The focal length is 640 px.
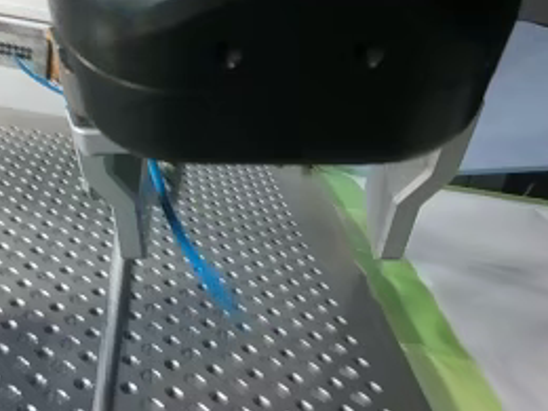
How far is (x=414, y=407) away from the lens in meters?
0.31

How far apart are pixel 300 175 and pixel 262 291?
0.846 feet

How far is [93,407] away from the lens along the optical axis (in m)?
0.26

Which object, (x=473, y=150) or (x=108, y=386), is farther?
(x=473, y=150)

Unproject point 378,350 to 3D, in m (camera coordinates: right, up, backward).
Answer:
(0.056, -0.079, -0.353)

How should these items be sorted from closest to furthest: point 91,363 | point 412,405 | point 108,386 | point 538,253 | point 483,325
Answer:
1. point 108,386
2. point 91,363
3. point 412,405
4. point 483,325
5. point 538,253

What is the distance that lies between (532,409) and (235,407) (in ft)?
0.53

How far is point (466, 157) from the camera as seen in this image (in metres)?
0.76

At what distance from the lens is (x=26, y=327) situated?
0.30 meters

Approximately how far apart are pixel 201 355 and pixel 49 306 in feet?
0.27

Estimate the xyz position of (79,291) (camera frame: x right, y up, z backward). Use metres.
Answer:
(-0.106, -0.047, -0.339)

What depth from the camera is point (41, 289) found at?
0.33 meters

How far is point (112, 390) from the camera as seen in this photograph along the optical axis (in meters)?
0.24

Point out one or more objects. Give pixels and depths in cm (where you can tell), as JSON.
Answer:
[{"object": "thin post", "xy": [110, 350], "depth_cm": 23.0}, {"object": "blue cable", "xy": [186, 249]}]

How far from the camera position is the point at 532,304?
0.48 metres

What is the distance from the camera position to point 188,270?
391 mm

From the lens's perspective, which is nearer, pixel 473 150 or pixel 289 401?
pixel 289 401

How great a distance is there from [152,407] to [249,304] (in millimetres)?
109
